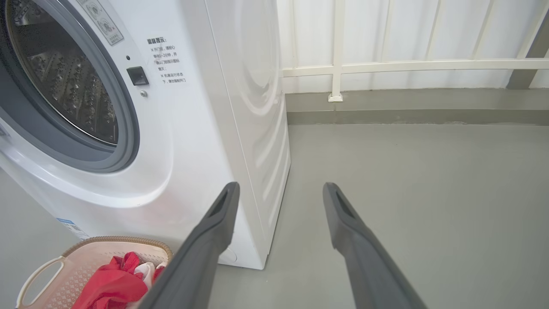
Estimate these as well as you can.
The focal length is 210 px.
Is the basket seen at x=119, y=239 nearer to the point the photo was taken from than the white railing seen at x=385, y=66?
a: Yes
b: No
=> a
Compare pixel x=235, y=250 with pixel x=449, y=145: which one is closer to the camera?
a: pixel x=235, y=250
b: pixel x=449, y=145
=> a
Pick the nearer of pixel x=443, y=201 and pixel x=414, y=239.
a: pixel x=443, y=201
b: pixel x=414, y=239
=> b
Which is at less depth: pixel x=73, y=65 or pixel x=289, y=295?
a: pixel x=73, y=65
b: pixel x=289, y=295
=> b
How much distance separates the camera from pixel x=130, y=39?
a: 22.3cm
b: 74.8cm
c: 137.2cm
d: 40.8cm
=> a
